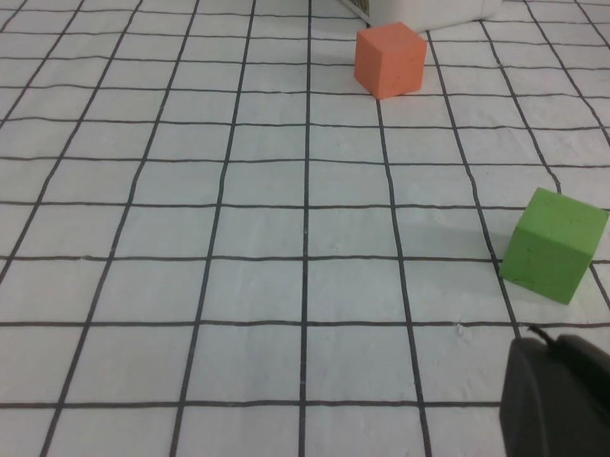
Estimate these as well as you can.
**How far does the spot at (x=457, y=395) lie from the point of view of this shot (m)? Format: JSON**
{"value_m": 0.241}

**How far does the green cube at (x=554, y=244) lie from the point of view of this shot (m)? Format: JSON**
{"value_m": 0.257}

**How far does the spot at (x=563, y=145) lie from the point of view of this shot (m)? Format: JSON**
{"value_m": 0.371}

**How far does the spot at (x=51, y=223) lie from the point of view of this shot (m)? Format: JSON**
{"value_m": 0.314}

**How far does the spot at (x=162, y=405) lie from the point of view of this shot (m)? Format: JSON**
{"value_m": 0.238}

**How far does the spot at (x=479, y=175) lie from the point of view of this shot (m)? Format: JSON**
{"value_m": 0.346}

